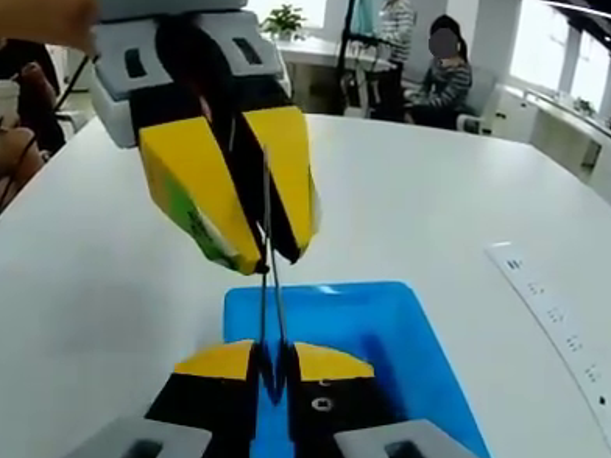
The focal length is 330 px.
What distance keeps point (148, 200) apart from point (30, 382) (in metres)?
0.237

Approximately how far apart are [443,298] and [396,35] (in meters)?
1.935

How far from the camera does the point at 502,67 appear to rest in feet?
10.572

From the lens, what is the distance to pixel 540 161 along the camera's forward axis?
2.332ft

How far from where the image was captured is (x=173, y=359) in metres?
0.196

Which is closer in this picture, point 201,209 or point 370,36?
point 201,209

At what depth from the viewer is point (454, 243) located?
35.2 centimetres

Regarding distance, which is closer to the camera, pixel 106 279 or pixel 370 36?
pixel 106 279

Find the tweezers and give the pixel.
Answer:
(267, 284)

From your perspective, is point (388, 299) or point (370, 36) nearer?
point (388, 299)

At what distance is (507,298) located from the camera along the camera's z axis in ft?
0.940

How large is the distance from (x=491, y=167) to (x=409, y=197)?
0.300 m

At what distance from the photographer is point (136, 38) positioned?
0.108m

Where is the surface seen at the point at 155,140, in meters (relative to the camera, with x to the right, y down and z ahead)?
(-0.042, -0.024, 0.083)

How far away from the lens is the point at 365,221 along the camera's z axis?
0.363 metres

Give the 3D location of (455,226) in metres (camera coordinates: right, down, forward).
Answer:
(0.189, 0.001, 0.383)

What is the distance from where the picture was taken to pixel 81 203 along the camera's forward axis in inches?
12.12

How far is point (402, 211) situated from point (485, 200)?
0.571 ft
